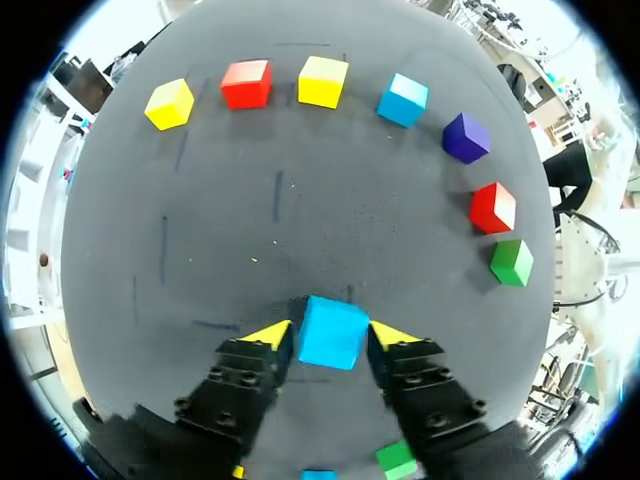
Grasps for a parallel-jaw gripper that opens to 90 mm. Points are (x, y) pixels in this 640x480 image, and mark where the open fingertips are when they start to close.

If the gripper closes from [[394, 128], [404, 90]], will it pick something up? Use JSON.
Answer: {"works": true}

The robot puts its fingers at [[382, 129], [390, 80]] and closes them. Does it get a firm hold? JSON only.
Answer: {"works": true}

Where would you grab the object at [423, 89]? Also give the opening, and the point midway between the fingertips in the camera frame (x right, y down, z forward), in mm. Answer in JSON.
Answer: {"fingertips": [[368, 92], [425, 121]], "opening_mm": 53, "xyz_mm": [57, -115, 141]}

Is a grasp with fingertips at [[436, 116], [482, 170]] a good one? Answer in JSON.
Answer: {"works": true}

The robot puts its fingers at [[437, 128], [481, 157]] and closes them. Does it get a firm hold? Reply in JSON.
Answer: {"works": true}

